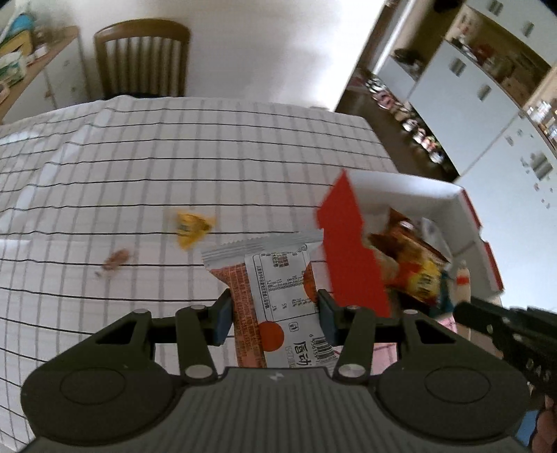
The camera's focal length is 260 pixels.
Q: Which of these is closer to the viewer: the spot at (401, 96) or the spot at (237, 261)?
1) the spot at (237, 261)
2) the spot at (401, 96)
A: 1
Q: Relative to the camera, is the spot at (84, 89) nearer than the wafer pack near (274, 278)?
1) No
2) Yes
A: 1
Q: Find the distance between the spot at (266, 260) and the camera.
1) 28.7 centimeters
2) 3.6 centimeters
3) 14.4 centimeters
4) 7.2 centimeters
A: 3
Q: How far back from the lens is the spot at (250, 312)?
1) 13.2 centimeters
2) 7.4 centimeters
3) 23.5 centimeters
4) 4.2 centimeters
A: 1
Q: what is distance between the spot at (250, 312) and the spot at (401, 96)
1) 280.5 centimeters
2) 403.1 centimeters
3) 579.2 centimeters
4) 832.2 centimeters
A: 1
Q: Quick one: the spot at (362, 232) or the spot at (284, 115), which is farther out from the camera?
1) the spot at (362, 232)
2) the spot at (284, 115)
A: 2
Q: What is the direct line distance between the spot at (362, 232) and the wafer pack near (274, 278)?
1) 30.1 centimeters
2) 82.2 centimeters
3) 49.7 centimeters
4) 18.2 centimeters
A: 4
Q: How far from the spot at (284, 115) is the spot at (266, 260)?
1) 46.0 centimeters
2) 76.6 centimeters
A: 1
